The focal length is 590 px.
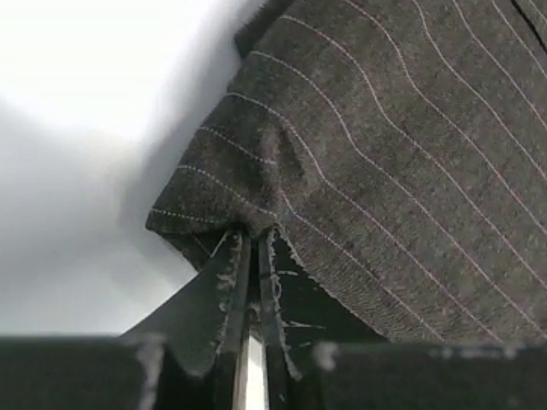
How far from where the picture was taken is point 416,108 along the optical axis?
16.7cm

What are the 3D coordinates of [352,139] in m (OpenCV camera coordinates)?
(0.021, -0.017, 0.153)

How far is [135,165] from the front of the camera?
0.141 meters

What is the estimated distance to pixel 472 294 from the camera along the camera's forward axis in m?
0.188

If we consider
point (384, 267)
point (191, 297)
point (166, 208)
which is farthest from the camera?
point (384, 267)

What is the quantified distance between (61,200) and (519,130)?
14.5 cm

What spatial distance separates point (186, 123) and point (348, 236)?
0.051 meters

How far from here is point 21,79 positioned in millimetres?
122

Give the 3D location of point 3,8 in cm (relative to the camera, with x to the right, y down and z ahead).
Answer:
(-5.6, -4.1, 11.8)

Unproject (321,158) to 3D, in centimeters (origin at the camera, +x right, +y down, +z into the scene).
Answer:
(1.2, -1.2, 14.7)

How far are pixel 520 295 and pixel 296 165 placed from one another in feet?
0.353

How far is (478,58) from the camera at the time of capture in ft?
0.586

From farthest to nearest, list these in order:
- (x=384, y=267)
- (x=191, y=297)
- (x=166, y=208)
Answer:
(x=384, y=267), (x=166, y=208), (x=191, y=297)

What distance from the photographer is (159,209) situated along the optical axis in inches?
5.49

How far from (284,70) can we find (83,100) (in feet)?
0.157

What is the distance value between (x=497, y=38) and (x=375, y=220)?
73 millimetres

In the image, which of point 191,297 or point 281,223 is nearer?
point 191,297

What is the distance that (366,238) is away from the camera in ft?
0.521

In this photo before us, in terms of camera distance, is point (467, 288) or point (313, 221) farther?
point (467, 288)

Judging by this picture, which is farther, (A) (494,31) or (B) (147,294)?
(A) (494,31)

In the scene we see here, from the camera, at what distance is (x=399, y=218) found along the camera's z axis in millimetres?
165

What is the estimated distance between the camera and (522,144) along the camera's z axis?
0.644 feet

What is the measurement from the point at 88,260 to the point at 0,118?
3.8 cm
